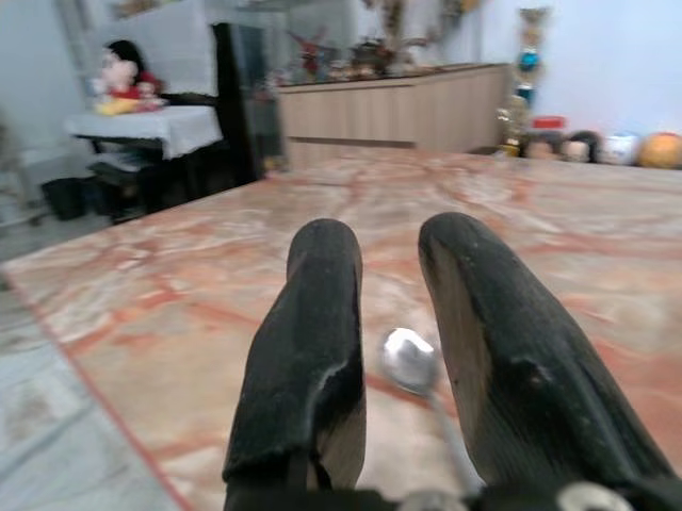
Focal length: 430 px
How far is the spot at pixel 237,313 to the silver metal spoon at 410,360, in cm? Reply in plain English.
Close to 20.0 cm.
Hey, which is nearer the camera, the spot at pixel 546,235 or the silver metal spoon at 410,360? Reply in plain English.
The silver metal spoon at 410,360 is closer.
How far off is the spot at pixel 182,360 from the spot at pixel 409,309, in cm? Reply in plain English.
It comes to 21.2 cm.
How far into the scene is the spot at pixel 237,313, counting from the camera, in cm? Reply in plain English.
Its depth is about 43.6 cm.
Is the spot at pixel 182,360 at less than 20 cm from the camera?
no
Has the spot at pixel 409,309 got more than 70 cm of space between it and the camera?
no
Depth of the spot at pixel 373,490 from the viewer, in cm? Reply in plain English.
5.7 cm or so.
